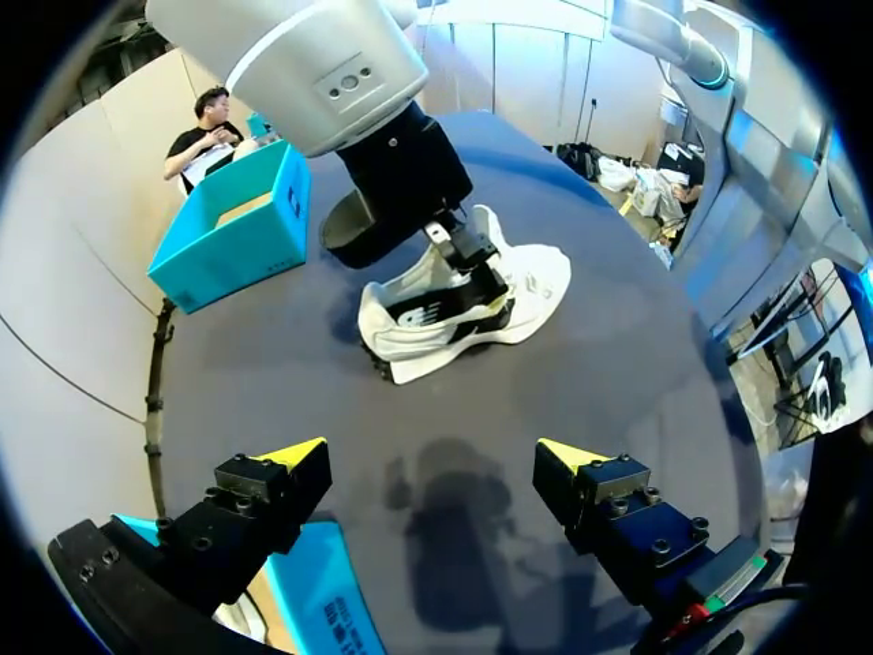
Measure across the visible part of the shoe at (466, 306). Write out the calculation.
True span ≈ 13.0 cm
Edges: (427, 251), (492, 342)
Apparent span = √((492 - 427)² + (342 - 251)²) = 112 px
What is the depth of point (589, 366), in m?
0.33
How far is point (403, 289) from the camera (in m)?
0.32
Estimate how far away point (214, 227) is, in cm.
58.2
